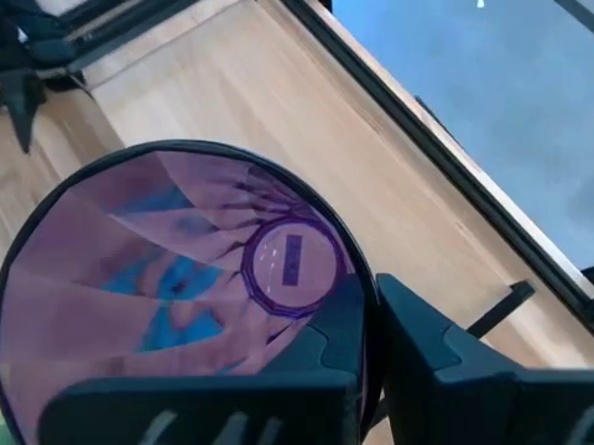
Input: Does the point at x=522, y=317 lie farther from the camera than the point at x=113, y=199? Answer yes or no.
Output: yes
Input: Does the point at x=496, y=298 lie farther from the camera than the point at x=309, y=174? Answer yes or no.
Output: no
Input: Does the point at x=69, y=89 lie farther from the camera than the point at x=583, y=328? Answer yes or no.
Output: yes
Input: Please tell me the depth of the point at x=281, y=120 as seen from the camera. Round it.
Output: 39 centimetres
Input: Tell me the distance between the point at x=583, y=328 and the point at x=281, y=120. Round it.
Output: 41 centimetres
